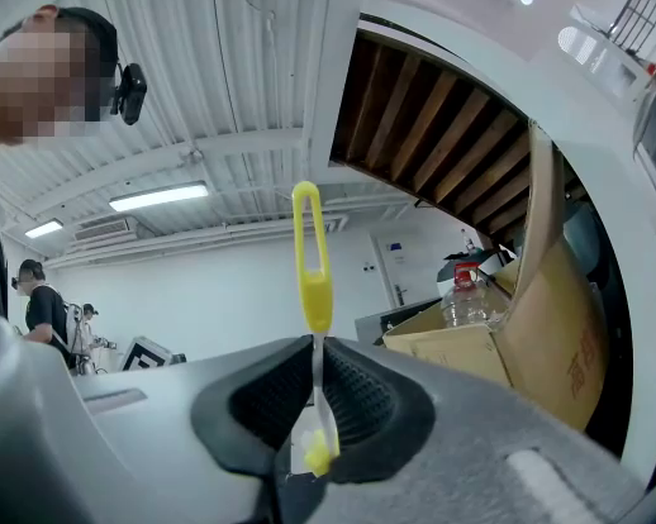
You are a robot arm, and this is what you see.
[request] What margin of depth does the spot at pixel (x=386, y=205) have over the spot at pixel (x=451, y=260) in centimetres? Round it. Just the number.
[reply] 159
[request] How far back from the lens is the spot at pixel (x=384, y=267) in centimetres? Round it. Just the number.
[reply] 299
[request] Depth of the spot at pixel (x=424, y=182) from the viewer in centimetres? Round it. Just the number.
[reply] 171
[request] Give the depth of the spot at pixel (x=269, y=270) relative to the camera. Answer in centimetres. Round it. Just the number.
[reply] 272
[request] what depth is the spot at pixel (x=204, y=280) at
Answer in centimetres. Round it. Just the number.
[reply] 251
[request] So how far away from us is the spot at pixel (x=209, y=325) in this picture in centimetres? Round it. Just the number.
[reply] 235
